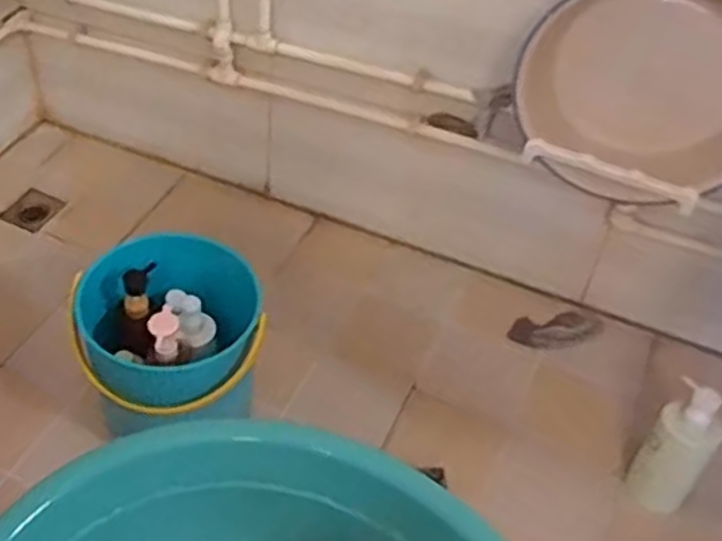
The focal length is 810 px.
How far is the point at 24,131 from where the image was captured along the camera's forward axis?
168.6 cm

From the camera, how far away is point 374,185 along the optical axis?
150.9 centimetres

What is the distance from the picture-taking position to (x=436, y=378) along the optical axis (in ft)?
4.56

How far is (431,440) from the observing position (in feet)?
4.29

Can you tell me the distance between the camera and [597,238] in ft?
4.89

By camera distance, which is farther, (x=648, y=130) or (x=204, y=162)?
(x=204, y=162)

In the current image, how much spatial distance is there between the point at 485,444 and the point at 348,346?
256 mm

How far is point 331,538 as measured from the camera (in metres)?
0.71

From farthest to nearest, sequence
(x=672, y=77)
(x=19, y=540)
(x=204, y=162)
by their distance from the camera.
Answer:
1. (x=204, y=162)
2. (x=672, y=77)
3. (x=19, y=540)

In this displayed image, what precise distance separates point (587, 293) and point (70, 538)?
1112 mm

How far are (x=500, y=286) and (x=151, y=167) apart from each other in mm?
744

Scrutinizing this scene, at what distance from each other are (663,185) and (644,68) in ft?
0.51

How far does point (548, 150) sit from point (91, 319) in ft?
2.14

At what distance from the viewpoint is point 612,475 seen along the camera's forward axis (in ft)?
4.27

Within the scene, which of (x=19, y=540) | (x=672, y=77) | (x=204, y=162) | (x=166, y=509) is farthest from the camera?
(x=204, y=162)

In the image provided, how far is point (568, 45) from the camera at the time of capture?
113.2cm

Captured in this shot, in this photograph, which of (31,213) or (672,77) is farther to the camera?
(31,213)

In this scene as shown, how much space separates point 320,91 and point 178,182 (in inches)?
16.71

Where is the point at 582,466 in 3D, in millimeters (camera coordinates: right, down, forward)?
(302, 277, 1308)

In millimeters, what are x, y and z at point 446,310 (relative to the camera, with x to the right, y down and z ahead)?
(134, 66, 1484)

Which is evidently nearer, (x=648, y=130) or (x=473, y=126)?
(x=648, y=130)

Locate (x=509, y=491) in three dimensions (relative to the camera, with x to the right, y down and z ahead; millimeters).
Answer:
(196, 311, 1268)

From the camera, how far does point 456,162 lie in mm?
1423
